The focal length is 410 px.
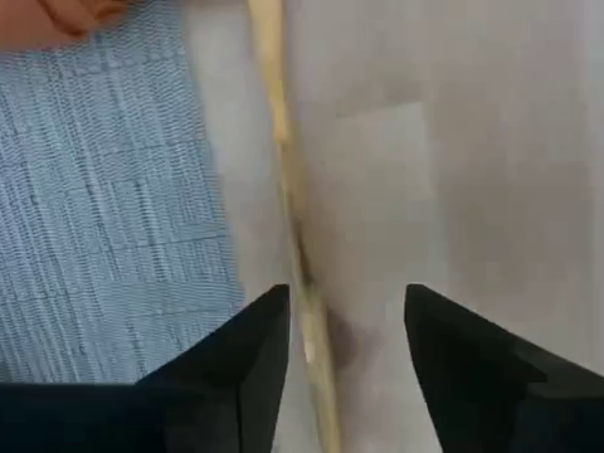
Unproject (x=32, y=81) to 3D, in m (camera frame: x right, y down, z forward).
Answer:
(-0.083, -0.045, 0.125)

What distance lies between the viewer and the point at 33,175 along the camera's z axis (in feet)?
0.43

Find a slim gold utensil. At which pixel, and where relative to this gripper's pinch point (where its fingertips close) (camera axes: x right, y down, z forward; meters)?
[287,227], offset (-0.016, -0.019, 0.019)

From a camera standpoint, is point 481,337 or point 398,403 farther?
point 398,403

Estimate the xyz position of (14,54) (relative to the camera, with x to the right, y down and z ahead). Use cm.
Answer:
(-8.7, -5.2, 12.4)

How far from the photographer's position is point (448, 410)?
79 millimetres

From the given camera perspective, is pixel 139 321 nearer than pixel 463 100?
No

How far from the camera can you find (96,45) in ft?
0.40

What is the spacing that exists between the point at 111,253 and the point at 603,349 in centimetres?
16.1

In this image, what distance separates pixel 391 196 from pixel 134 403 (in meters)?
0.10

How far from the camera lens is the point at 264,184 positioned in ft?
0.41

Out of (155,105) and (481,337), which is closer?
(481,337)

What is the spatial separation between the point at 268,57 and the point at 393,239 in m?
0.07

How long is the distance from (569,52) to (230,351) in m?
0.12

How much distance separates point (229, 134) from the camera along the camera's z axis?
0.12m

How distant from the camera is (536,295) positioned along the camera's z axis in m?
0.12

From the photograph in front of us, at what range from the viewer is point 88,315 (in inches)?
5.58

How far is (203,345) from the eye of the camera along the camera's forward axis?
70 mm
